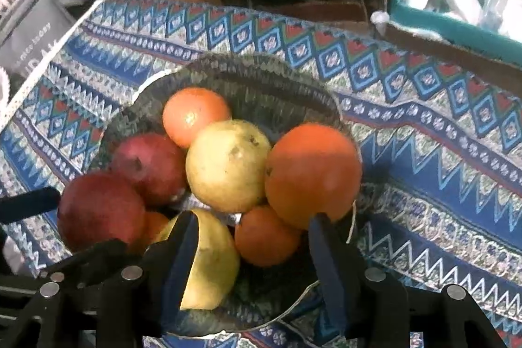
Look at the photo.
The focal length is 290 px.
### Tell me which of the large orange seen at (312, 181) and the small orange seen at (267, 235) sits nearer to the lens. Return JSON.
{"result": "large orange"}

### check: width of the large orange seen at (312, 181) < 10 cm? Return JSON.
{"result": true}

